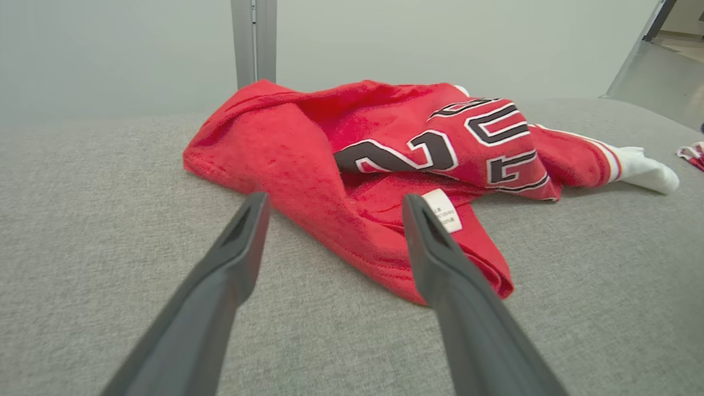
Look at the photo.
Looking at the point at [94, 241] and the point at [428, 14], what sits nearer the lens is the point at [94, 241].
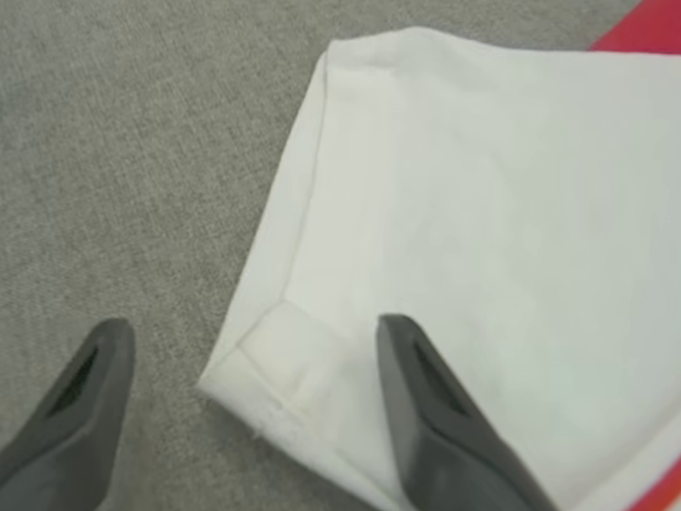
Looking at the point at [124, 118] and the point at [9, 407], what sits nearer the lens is the point at [9, 407].
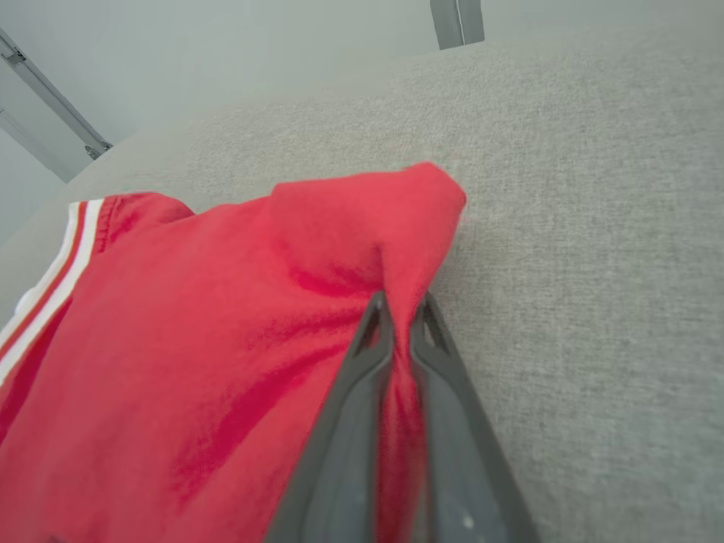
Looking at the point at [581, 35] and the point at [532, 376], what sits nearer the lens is the point at [532, 376].
